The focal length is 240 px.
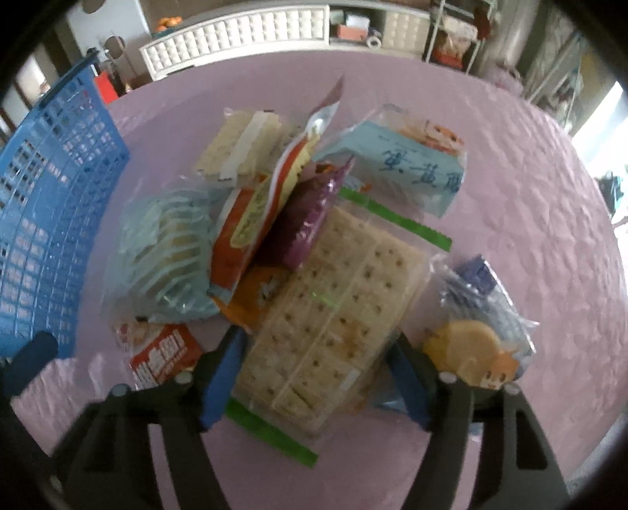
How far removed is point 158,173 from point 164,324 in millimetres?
147

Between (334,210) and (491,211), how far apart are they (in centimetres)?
15.1

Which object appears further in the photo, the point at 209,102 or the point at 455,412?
the point at 209,102

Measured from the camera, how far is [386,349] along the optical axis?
0.334 feet

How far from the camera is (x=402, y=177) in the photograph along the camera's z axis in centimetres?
12.7

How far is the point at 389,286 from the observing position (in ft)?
0.35

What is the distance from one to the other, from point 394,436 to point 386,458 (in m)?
0.02

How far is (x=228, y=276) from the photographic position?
0.12 metres

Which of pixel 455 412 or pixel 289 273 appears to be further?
pixel 289 273

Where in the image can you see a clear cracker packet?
(333, 306)

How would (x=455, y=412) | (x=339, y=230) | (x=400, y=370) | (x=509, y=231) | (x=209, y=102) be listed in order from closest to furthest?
(x=455, y=412)
(x=400, y=370)
(x=339, y=230)
(x=509, y=231)
(x=209, y=102)

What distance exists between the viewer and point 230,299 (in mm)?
113

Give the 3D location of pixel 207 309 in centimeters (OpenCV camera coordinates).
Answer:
(-5.7, 2.3, 11.7)

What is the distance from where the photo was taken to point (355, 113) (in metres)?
0.20

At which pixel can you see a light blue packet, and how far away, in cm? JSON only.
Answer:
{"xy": [408, 165], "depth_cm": 12.5}

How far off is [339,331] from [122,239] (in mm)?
131

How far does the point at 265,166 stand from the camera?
152mm

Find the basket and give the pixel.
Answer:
[43,211]

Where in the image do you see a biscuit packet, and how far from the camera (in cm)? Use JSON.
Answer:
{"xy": [479, 333], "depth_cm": 10.4}

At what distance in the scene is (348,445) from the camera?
0.11m

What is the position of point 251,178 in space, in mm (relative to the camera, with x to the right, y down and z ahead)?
(-42, -57, 145)
